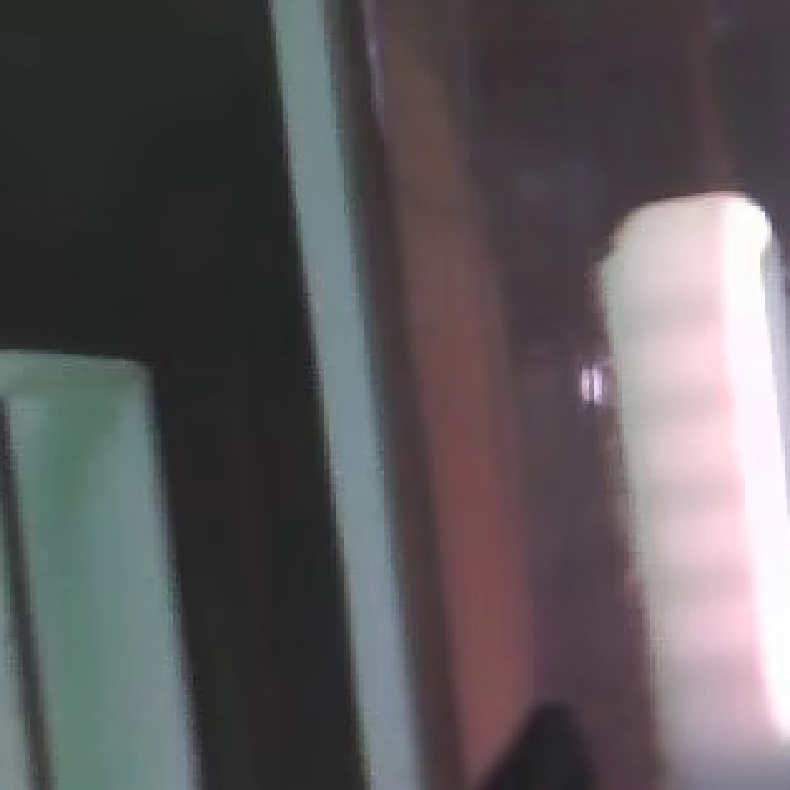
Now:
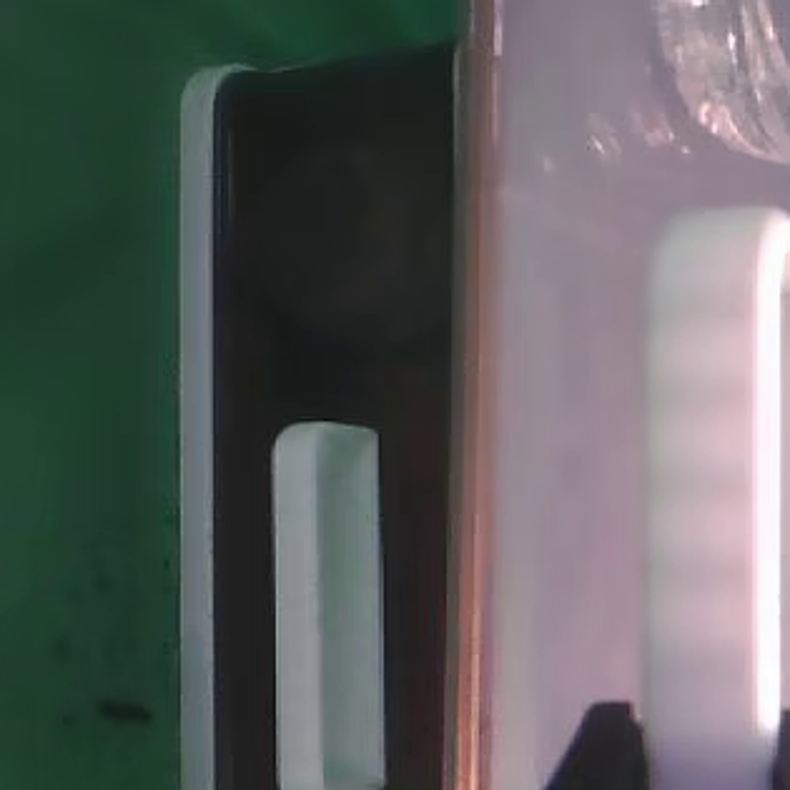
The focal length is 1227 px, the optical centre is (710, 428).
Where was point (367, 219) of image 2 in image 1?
out of view
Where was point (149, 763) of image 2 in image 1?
out of view
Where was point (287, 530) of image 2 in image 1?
out of view
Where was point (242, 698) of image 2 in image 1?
out of view
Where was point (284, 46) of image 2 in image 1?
out of view
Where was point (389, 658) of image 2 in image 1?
out of view
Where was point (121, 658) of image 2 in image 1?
out of view
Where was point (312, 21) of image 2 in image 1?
out of view
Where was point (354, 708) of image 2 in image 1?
out of view
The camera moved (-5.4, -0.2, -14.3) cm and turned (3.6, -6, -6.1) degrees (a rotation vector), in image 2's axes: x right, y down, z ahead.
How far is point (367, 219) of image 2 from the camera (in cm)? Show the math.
Same point in image 1: out of view, so can't triangulate
Depth ≈ 34.6 cm
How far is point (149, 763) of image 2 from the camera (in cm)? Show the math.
Same point in image 1: out of view, so can't triangulate
Depth ≈ 33.1 cm
